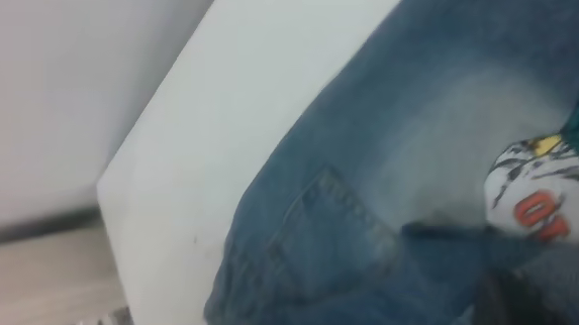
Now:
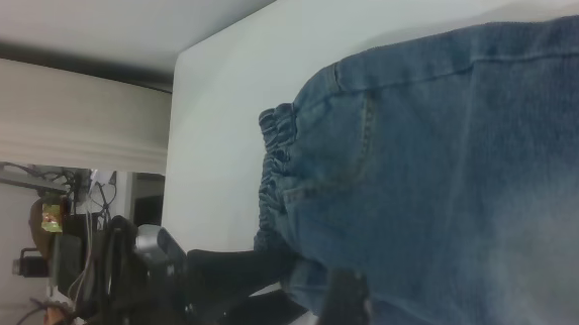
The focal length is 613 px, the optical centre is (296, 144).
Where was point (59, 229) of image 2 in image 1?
out of view
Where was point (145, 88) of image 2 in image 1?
[83, 230]
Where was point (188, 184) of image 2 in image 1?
[148, 303]
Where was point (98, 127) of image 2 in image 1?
[51, 286]
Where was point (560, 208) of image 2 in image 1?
[404, 185]
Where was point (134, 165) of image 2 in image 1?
[102, 306]
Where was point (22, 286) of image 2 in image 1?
out of view
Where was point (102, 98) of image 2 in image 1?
[45, 256]
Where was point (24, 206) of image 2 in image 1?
out of view
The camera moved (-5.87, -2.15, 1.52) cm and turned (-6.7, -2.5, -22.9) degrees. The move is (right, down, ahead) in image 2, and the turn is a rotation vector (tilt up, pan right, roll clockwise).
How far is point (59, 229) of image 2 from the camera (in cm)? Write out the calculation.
In image 1: out of view, so can't triangulate
Estimated depth ≈ 214.6 cm
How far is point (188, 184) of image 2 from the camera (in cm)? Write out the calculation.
In image 1: (148, 303)
Lens distortion: small
With the camera's turn undone = (148, 303) rotated by (6.7, 2.5, 22.9) degrees = (143, 167)
Parallax in x = 143 − 188 = -45 px
Pixels from centre = 143 − 296 = -153 px
Depth = (focal length × move right − pixels from centre × move ahead) / parallax = (613 × (-5.87) − (-153) × 1.52) / (-45) = (-3598.31 − (-232.56)) / (-45) = -3365.75 / (-45) = 74.8 cm
